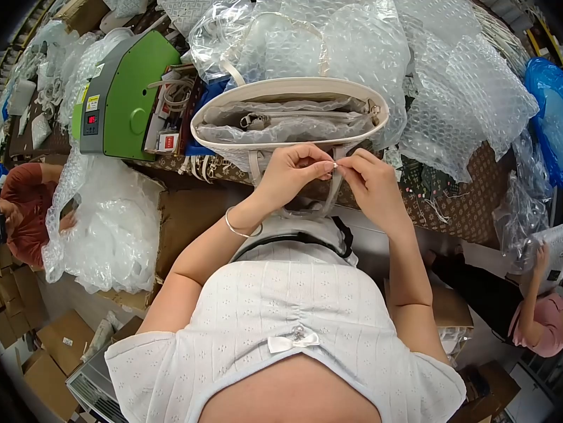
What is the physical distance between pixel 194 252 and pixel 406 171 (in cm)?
60.5

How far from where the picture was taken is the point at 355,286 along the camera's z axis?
237mm

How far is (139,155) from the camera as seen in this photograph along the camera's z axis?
53.5 centimetres

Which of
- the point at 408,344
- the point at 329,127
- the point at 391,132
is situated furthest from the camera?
the point at 391,132

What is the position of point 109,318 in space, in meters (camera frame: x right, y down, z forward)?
(-1.899, 1.136, 1.588)

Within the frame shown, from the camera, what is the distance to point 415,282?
284 millimetres

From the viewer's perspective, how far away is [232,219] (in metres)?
0.308

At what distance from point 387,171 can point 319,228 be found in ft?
0.718

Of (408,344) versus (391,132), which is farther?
(391,132)

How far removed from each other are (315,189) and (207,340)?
484 mm

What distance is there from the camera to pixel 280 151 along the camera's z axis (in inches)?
11.10

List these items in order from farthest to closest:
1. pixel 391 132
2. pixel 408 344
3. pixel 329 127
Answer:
1. pixel 391 132
2. pixel 329 127
3. pixel 408 344

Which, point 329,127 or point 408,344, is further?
point 329,127

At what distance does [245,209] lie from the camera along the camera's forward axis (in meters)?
0.297

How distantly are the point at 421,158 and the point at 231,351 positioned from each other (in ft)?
1.999

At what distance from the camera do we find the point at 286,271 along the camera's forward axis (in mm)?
257

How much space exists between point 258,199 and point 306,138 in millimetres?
183

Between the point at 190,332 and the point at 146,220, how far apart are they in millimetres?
630

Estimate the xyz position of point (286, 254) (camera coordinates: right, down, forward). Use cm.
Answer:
(0.7, 6.8, 33.9)

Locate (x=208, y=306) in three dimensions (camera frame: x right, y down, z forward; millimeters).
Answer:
(-83, 105, 217)

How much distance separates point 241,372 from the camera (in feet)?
0.464

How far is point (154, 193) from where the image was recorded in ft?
2.676
